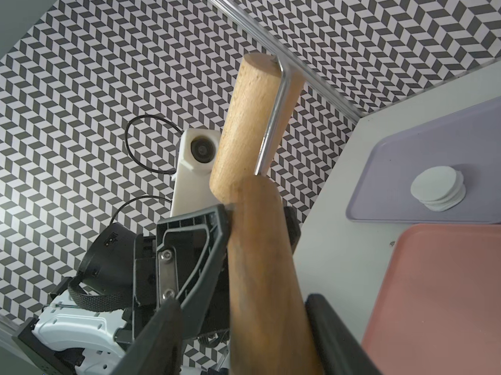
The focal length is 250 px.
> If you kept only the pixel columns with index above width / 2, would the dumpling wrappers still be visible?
Yes.
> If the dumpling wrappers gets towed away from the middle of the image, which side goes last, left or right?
Left.
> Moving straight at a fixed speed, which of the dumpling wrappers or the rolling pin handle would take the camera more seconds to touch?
The dumpling wrappers.
